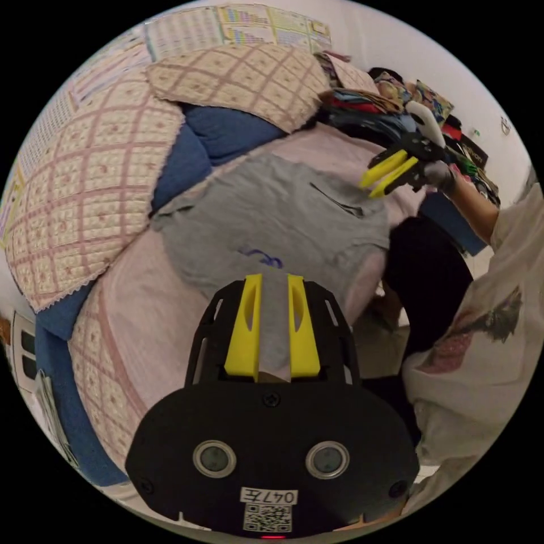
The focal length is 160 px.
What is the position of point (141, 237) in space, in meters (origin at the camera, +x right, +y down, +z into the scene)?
(-0.474, -0.141, 0.445)

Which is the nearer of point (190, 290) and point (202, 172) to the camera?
point (190, 290)

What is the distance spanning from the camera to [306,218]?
378 mm

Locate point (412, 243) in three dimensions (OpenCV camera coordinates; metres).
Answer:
(0.317, -0.077, 0.278)

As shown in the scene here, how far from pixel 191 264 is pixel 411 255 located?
1.710 feet

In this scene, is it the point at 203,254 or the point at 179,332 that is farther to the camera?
the point at 203,254

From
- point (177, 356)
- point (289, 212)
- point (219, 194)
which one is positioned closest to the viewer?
point (177, 356)

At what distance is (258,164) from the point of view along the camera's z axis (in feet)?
1.765

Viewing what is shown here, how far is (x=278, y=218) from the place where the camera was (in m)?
0.388

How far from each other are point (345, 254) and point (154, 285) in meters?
0.471

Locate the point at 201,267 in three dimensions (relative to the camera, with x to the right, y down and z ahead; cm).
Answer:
(-16.9, -2.3, 35.1)

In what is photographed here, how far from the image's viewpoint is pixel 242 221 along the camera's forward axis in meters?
0.398

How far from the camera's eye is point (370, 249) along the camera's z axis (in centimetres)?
33.5

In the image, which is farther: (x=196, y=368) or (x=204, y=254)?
(x=204, y=254)

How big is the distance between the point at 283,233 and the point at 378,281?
26.8cm

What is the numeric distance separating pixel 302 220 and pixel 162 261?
39.1 cm

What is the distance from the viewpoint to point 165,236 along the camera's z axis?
0.417 metres

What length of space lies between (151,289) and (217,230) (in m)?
0.238

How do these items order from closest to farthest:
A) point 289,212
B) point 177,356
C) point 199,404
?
point 199,404 < point 177,356 < point 289,212

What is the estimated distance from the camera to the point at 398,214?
1.281 ft

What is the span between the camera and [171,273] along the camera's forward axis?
354mm

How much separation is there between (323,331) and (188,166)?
2.269ft

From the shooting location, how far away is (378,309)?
0.731 m
